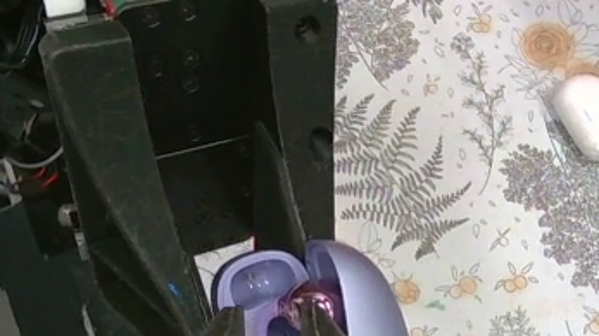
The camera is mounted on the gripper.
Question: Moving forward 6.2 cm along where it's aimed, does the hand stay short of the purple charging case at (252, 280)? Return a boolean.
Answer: False

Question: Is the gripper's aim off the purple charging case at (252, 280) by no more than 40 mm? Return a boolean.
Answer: True

